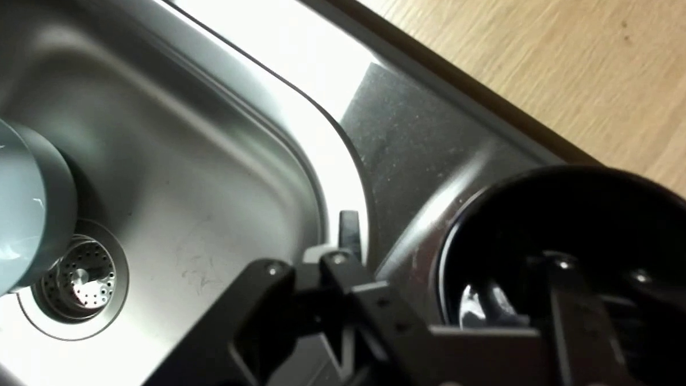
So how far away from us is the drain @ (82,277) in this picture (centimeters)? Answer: around 41 centimeters
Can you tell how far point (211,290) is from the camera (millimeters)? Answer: around 388 millimeters
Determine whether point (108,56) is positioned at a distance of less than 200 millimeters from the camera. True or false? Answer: false
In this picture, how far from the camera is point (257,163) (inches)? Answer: around 15 inches
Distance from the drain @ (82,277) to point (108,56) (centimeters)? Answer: around 22 centimeters
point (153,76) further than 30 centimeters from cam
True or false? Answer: true
